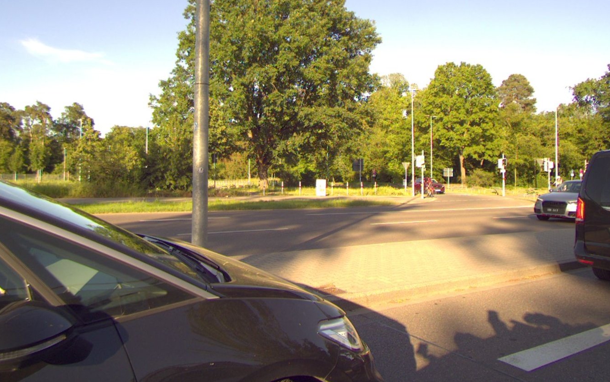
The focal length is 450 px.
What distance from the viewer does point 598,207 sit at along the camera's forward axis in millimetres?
6169

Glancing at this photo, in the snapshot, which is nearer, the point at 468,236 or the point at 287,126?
the point at 468,236

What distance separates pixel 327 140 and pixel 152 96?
749 inches

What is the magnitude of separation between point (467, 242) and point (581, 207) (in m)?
2.52

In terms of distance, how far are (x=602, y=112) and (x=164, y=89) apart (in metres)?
74.3

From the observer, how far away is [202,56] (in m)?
5.22

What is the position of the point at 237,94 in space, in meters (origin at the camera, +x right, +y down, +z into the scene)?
(-5.47, -7.47, 35.55)

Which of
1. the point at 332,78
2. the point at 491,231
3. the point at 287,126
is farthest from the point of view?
the point at 287,126

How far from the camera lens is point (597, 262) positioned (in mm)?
6281

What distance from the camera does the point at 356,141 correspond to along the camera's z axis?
40.6 metres

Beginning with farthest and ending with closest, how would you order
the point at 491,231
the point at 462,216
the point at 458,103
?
the point at 458,103
the point at 462,216
the point at 491,231

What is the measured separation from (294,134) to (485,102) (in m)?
46.0

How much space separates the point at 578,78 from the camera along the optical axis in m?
83.0

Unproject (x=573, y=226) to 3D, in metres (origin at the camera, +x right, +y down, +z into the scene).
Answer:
(3.60, 0.45, 6.46)

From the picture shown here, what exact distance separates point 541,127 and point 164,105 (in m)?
64.1

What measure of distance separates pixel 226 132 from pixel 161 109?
364 inches

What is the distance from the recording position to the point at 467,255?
7468mm

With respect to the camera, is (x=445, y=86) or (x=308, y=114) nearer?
(x=308, y=114)

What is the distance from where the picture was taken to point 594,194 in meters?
6.33

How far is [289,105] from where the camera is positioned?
4040cm

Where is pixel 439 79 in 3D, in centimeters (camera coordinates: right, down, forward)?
(2297, -1852, 7887)

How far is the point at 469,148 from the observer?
76762 mm

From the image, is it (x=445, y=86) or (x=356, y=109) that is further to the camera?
(x=445, y=86)
